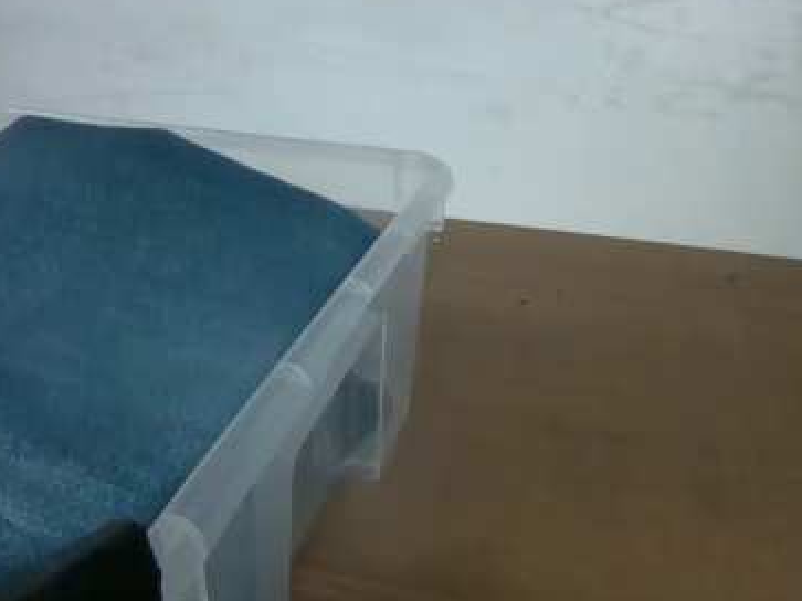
**How far forward until the jaws are level with the denim located at x=58, y=301?**
0.170 m

**Do you need to move left to be aligned with the denim located at x=58, y=301? Write 1 for yes and 0 for no.**
1

